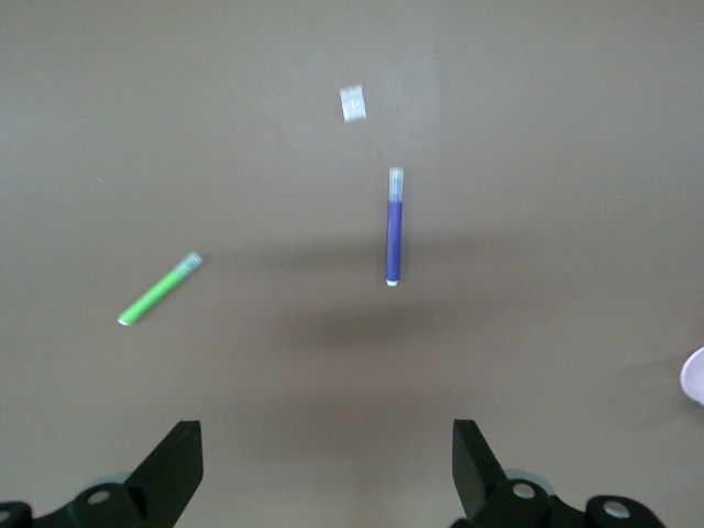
From the camera's view, does putting your hand on the right side of the green pen at 161,289 and pushing move the green pen at 161,289 toward the purple pen at 394,227? -> no
Suppose someone at the camera is told the purple pen at 394,227 is leftward of the green pen at 161,289. Were they told the truth? -> no
